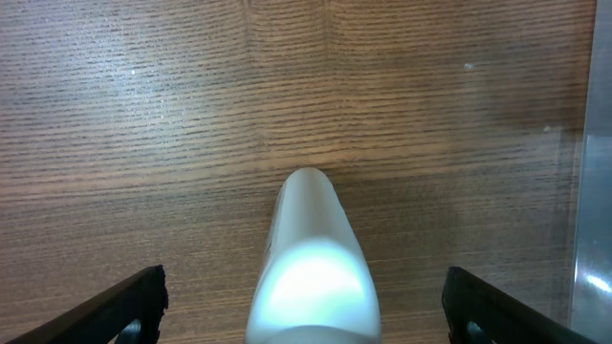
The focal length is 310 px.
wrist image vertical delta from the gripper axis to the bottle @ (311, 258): Up: 0.03 metres
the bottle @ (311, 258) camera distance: 0.07 metres
